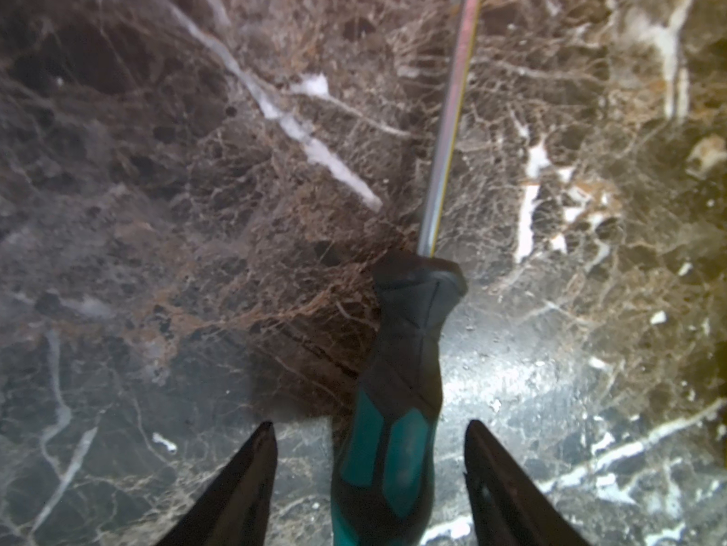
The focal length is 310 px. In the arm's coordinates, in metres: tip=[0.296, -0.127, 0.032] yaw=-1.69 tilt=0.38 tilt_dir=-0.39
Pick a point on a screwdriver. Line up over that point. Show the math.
Screwdriver: pixel (394, 376)
Spot straight below the gripper: (373, 439)
Error right in the image ≈ 0.005 m
Error up in the image ≈ 0.023 m
Image right, in the arm's axes = (cos(yaw), sin(yaw)) = (cos(-1.69), sin(-1.69)) = (-0.119, -0.993)
Image up, in the arm's axes = (-sin(yaw), cos(yaw)) = (0.993, -0.119)
Move = error right × image right + error up × image up = 0.005 × (-0.119, -0.993) + 0.023 × (0.993, -0.119) = (0.022, -0.008) m
New position = tip + move = (0.296, -0.127) + (0.022, -0.008) = (0.318, -0.135) m
Length of the move = √(0.022² + (-0.008)²) = 0.023 m
Lined up before moving (within 0.02 m)? 0.023 ≥ 0.02, so no
